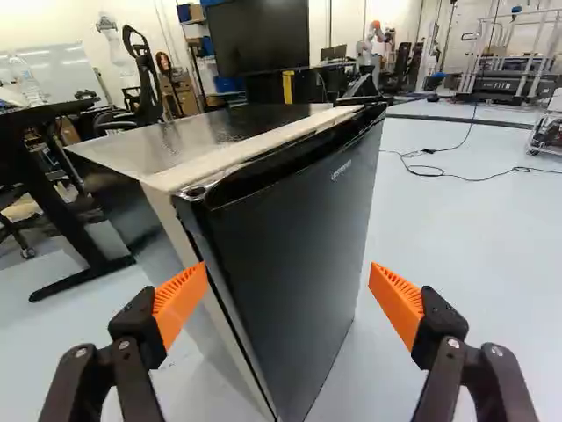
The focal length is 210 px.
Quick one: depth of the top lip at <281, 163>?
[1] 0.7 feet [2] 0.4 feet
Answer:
1
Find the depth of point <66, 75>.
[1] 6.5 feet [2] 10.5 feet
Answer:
2
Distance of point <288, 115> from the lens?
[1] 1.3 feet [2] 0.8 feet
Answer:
1
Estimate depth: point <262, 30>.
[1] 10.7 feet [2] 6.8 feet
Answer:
1
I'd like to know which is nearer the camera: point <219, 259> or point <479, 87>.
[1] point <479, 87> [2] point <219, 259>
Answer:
2
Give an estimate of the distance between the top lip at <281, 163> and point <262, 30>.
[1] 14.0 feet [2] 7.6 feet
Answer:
1
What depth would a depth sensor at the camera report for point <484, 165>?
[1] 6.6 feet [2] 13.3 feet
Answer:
1
